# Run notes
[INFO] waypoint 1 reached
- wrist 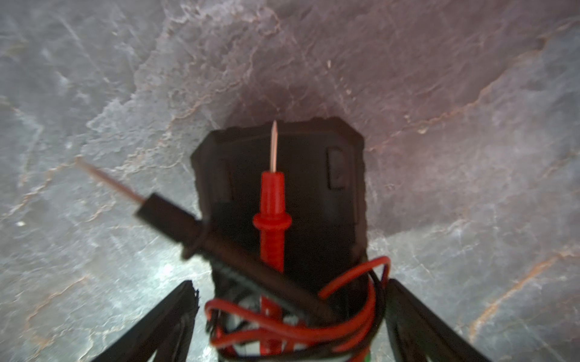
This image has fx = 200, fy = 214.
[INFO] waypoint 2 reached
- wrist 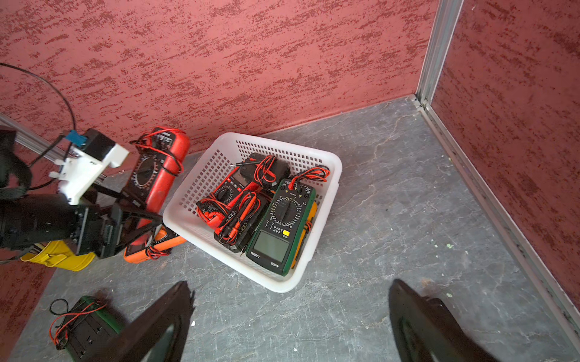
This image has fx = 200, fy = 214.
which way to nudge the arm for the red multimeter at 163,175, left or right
Looks like left.
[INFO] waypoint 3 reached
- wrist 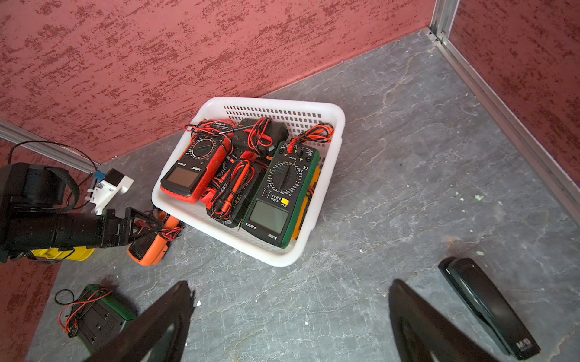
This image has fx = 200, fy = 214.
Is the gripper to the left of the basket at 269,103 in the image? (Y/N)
N.
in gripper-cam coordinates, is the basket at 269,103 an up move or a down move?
Needs to go up.
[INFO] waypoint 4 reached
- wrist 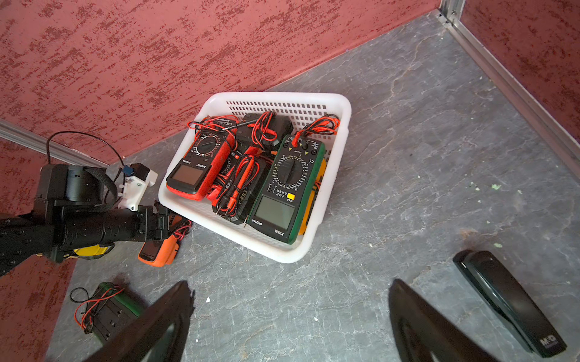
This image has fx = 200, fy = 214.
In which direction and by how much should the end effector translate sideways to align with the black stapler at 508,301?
Something like 24.2 cm right.
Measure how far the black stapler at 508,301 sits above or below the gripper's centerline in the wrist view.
12.4 cm down relative to the gripper axis.
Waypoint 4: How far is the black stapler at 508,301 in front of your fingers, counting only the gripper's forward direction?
Estimated 8.1 cm.
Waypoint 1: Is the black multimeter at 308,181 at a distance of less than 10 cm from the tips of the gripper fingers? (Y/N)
Y.
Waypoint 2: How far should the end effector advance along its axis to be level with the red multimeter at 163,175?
Looks like 23.3 cm.
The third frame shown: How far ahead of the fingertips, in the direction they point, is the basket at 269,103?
Something like 36.9 cm.
